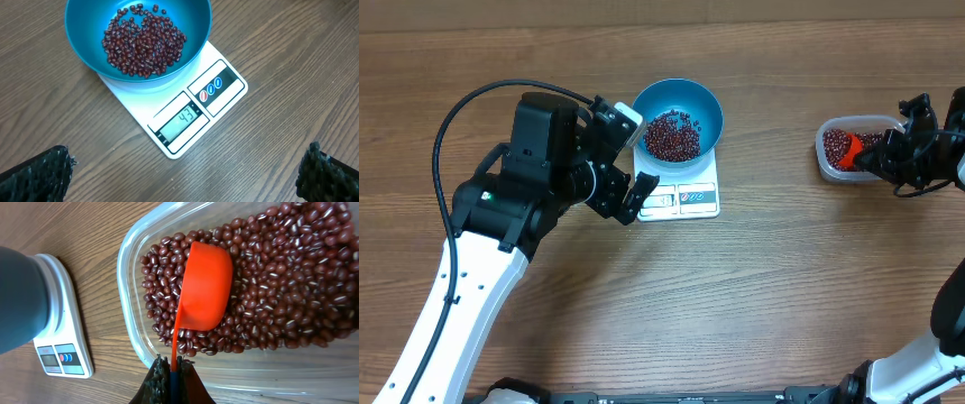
* **the white scale at pixel (228, 95) approach depth from fingertips:** 22.7 cm
* **end effector tip to the display at pixel (183, 118) distance:** 23.3 cm
* **the white scale at pixel (228, 95) lateral side relative to the gripper:** right
